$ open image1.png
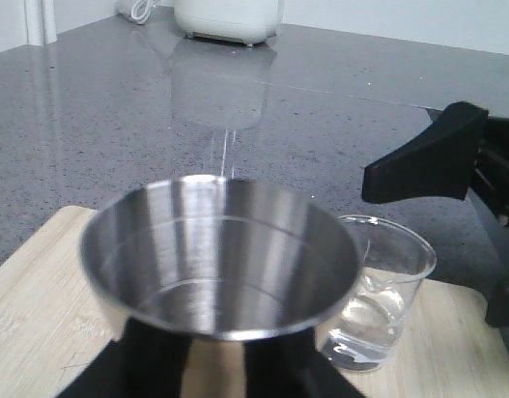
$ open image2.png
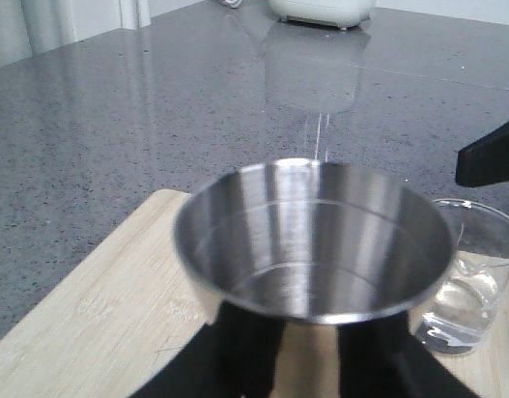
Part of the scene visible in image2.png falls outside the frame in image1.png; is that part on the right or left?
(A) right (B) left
B

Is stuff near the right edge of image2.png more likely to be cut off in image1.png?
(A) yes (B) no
B

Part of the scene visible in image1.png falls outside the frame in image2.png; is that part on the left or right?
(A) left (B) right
B

